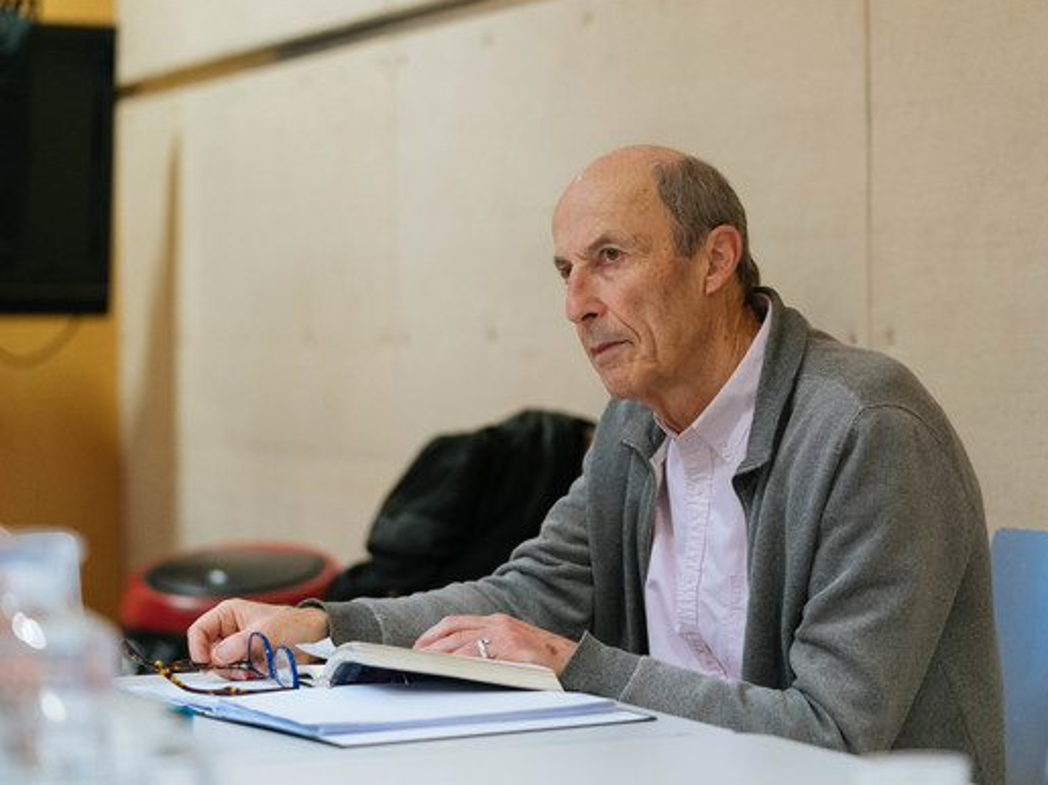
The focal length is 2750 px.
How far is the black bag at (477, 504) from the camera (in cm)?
391.3
